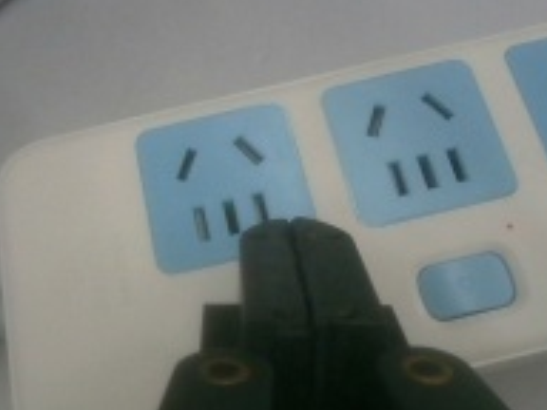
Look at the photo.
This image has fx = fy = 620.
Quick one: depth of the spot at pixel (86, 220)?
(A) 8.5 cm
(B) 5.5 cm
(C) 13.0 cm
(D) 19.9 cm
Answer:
C
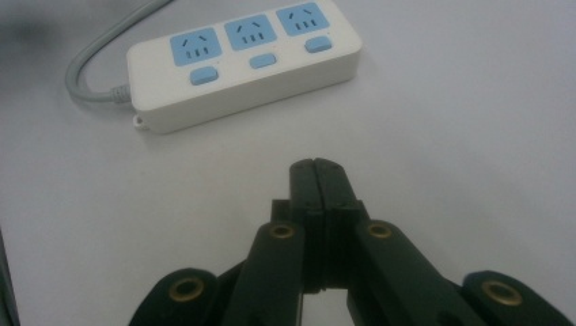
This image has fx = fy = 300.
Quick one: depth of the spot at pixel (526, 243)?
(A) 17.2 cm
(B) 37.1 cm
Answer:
A
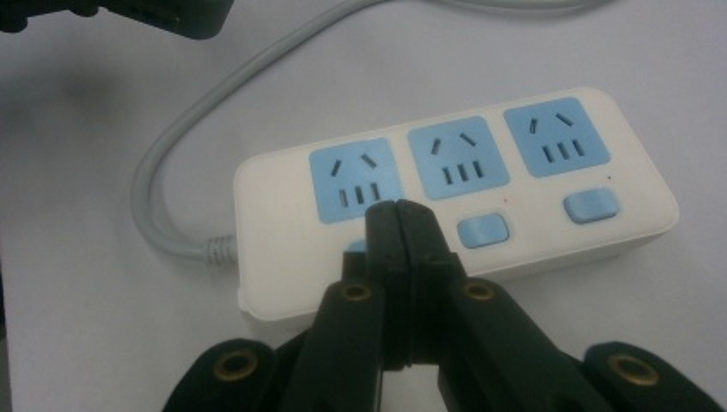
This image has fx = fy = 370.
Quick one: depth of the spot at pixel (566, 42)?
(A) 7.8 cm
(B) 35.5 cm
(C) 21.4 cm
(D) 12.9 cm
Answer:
C
